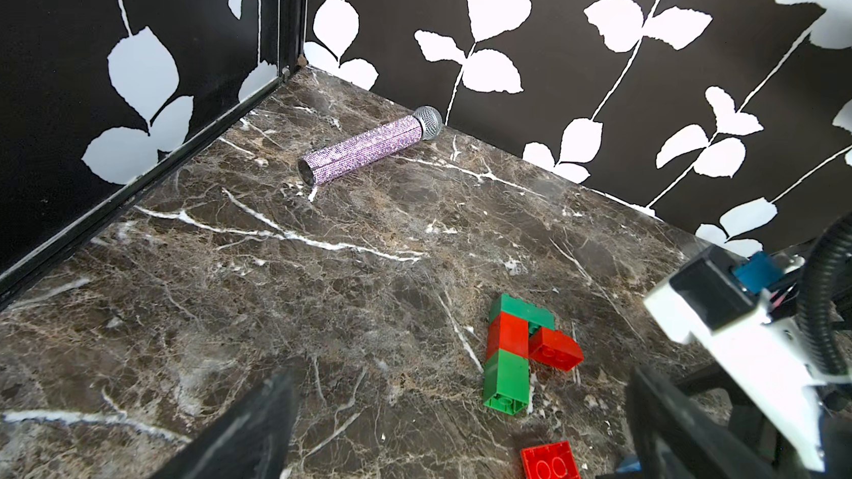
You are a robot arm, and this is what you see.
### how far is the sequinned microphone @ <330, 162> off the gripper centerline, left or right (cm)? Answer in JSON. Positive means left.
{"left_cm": 14.9}

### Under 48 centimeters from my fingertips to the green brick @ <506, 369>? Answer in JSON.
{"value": true}

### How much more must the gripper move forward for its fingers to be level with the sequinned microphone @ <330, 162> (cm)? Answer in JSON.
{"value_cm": 31.5}

